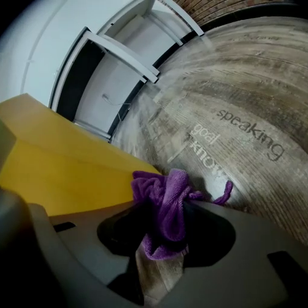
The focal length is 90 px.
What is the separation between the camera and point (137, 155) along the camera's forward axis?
34.0 cm

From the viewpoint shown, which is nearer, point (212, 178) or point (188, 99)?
point (212, 178)

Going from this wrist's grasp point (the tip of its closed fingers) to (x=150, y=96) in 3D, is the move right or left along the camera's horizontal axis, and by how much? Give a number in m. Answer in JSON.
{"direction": "left", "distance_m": 0.037}

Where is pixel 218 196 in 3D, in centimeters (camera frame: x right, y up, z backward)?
(8.2, -5.6, -9.3)

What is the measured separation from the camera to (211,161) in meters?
0.118

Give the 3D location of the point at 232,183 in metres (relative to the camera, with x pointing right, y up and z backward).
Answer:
(0.096, -0.037, -0.084)

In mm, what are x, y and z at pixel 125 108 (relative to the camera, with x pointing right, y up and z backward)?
(-470, 722, -1361)

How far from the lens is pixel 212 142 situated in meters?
0.126

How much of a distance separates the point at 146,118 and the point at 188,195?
1.323 ft

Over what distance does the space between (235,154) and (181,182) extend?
0.083m

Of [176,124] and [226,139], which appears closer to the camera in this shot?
[226,139]

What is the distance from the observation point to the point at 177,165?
0.169 m

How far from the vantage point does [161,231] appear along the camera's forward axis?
0.082m

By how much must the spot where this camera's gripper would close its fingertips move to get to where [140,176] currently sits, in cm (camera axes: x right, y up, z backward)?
(-2.7, 2.4, -1.3)

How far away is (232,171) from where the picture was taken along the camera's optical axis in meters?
0.089

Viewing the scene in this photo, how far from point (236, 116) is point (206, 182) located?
0.117 metres

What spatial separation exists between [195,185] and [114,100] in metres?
1.599

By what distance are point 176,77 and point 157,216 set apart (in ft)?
1.726

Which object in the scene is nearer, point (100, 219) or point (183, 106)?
point (100, 219)

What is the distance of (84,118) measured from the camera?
4.322 ft

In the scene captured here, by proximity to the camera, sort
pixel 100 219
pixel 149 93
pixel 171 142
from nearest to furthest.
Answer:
pixel 100 219
pixel 171 142
pixel 149 93

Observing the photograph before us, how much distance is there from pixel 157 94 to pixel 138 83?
1047 millimetres

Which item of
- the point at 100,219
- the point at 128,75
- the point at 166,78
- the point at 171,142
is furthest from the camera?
the point at 128,75

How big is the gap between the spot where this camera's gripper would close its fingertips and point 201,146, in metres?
0.105

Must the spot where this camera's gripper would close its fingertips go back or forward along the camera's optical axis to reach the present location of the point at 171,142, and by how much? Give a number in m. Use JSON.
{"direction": "forward", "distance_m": 0.103}

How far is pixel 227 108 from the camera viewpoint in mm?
117

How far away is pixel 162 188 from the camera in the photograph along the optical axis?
10.2 centimetres
